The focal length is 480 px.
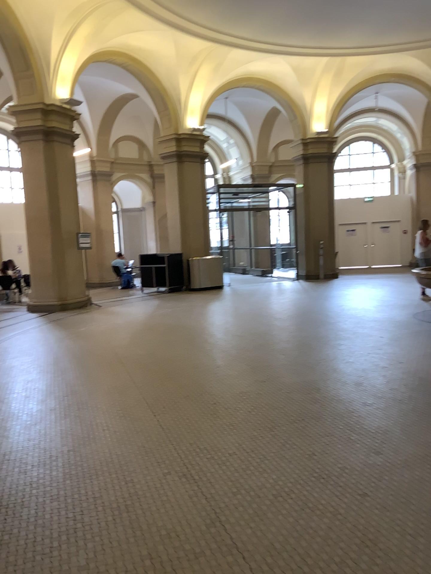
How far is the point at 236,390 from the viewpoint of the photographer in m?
4.52

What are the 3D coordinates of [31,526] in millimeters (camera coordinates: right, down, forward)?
(-956, 1250, 2471)

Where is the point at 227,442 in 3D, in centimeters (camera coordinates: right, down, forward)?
(7, 111, 339)

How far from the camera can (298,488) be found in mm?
2719

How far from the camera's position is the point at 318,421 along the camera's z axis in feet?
12.1

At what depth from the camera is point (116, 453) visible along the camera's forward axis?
330cm

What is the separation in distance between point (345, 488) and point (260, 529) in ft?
2.03

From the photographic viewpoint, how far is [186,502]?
2629mm

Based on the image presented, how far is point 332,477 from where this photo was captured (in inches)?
111

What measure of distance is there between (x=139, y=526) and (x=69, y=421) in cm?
172

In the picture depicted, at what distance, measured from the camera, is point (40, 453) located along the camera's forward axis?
11.0 ft

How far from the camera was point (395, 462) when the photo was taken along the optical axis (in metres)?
2.99

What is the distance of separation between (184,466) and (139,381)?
200 centimetres

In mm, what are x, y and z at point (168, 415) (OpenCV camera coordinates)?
(-399, 1078, 3977)

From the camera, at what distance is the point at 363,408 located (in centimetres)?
392
